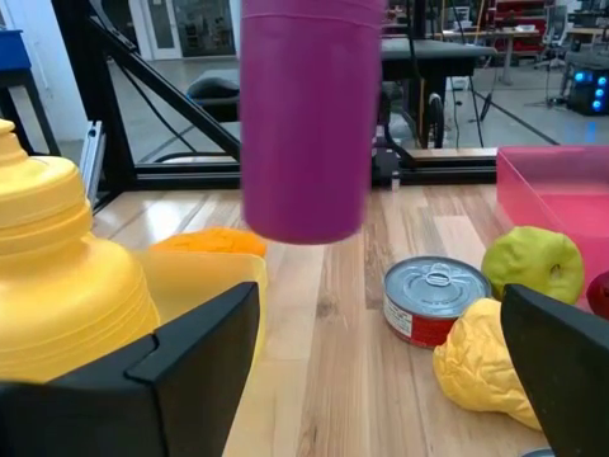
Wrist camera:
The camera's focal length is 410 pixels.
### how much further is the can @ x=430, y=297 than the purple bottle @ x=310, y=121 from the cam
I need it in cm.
12.3

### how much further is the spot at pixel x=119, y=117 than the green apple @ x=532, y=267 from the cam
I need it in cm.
33.5

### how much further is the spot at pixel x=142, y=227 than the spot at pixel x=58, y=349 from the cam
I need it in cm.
38.1

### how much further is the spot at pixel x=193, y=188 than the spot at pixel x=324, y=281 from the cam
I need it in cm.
25.1

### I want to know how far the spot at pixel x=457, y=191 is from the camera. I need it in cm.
57.9

